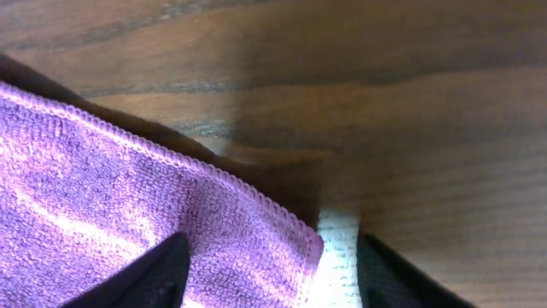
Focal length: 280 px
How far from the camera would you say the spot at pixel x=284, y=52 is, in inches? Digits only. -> 3.4
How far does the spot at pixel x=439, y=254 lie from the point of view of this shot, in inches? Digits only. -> 3.6
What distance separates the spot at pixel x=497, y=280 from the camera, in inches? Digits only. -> 3.6
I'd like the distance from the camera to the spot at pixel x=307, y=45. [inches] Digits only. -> 3.3
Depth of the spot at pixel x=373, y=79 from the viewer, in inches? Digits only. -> 3.3
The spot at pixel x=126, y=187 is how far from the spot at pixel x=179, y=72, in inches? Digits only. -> 1.8
